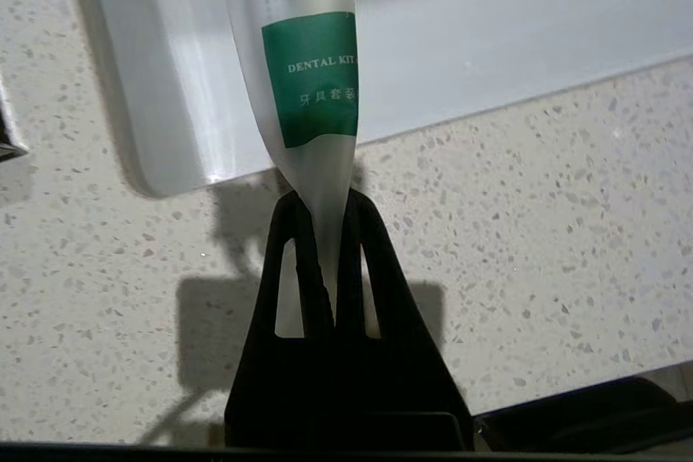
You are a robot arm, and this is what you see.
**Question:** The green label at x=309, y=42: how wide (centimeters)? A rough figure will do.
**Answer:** 2 cm

